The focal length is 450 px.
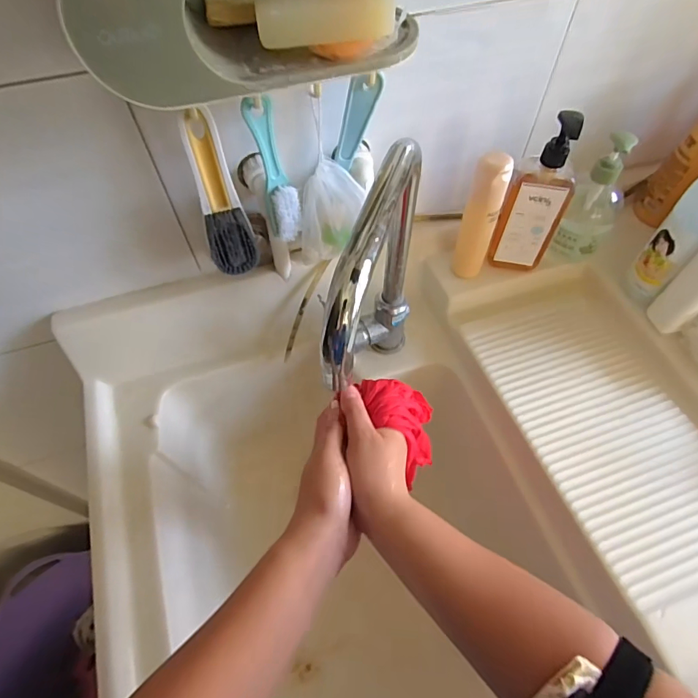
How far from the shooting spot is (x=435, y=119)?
55.3cm

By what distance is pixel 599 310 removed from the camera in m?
0.606

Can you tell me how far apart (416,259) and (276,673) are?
501mm

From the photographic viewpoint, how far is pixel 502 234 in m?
0.574

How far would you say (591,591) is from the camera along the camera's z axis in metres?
0.452

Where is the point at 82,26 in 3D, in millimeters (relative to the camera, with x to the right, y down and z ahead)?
(-154, -187, 260)

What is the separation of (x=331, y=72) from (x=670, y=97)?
55.5 cm

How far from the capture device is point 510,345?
0.581 m

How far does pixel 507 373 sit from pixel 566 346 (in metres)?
0.097

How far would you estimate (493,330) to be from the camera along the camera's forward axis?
593 mm

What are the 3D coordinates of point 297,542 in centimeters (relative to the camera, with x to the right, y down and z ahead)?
(-3.8, 14.2, 32.9)

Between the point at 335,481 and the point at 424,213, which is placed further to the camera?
the point at 424,213

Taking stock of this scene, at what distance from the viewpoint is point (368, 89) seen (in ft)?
1.360

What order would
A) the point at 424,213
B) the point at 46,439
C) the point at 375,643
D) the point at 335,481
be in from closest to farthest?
the point at 335,481
the point at 424,213
the point at 375,643
the point at 46,439

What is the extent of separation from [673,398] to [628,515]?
18.0 centimetres

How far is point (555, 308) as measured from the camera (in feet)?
2.009

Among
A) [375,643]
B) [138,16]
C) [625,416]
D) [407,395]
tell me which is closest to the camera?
[138,16]

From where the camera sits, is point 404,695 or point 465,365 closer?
point 465,365

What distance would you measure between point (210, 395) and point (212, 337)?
0.295 feet

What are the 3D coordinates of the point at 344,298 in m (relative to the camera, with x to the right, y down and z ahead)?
(-0.003, -0.031, 0.273)

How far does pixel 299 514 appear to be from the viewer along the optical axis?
1.125 feet

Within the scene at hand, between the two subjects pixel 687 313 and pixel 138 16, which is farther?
pixel 687 313

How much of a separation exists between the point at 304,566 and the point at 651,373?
49.9 centimetres
